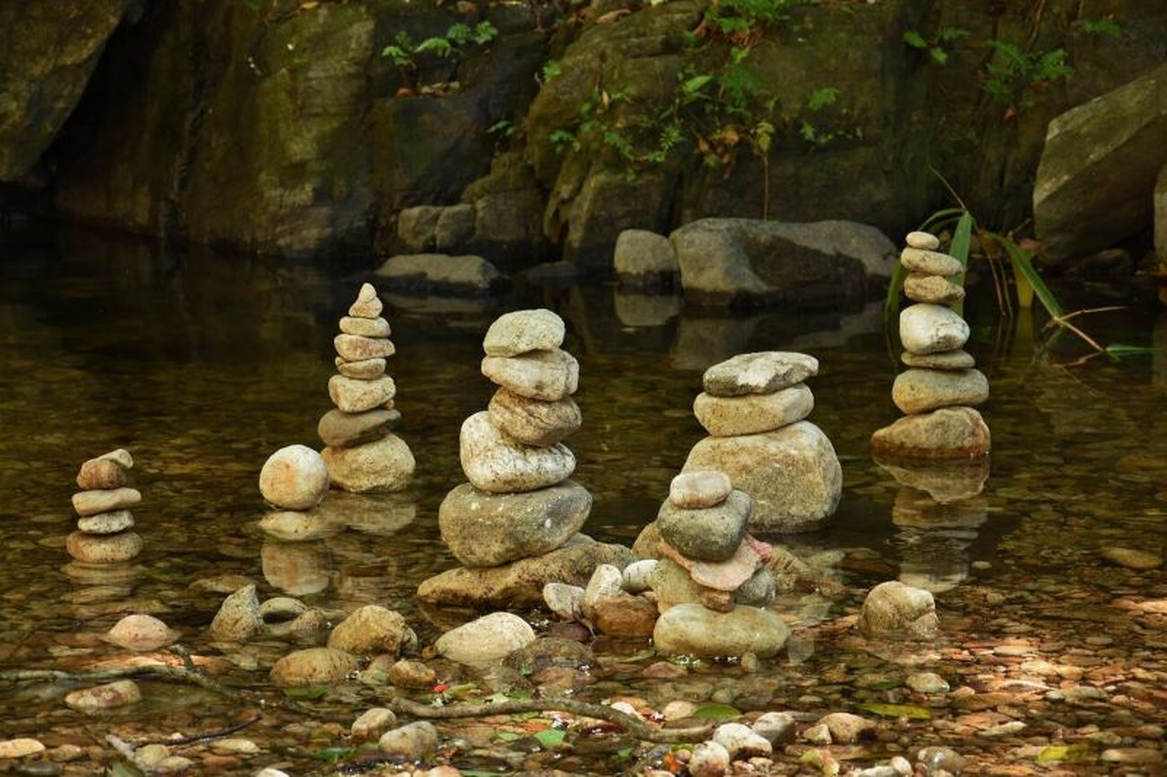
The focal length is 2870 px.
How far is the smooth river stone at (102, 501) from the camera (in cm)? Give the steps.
Endpoints: (72, 506), (140, 493)
True span: about 31.0 cm
Span in pixels = sqrt((140 - 72)^2 + (506 - 493)^2) = 69 px
Depth = focal length * true span / span in pixels = 2870 * 31.0 / 69 = 1289.4 cm
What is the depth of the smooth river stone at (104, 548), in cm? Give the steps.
Endpoints: (66, 547), (142, 547)
True span: about 34.2 cm
Span in pixels = 142 - 66 = 76 px
Depth = focal length * true span / span in pixels = 2870 * 34.2 / 76 = 1291.5 cm
